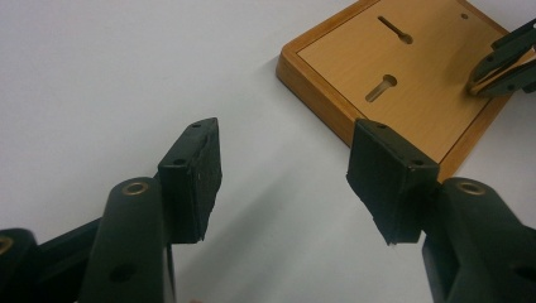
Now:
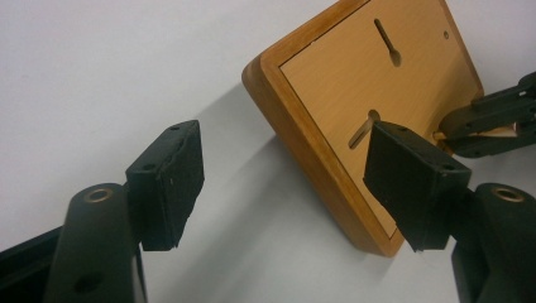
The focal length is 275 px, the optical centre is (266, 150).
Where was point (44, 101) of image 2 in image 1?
[126, 52]
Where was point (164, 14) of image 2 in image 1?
out of view
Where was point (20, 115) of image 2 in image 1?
[107, 62]
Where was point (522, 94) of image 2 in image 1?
moved
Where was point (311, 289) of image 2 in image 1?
[365, 233]
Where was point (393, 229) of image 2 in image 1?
hidden
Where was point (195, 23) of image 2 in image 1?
out of view
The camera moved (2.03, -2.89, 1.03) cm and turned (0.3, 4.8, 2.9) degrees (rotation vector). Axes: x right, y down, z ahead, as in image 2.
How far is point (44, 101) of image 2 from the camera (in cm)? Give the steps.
In image 1: (126, 52)
Lens distortion: small
With the camera's turn undone = (126, 52) rotated by (-0.3, -4.8, -2.9) degrees = (91, 57)
Shift in x = 91 − 44 = 47 px
Pixels from centre = 91 − 266 = -175 px
Depth = (focal length × move right − pixels from centre × move ahead) ÷ shift = (275 × 2.03 − (-175) × 1.03) ÷ 47 = (558.25 − (-180.25)) ÷ 47 = 738.5 ÷ 47 = 15.7 cm
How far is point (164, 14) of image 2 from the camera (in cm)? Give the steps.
In image 1: out of view, so can't triangulate
Depth ≈ 20.7 cm
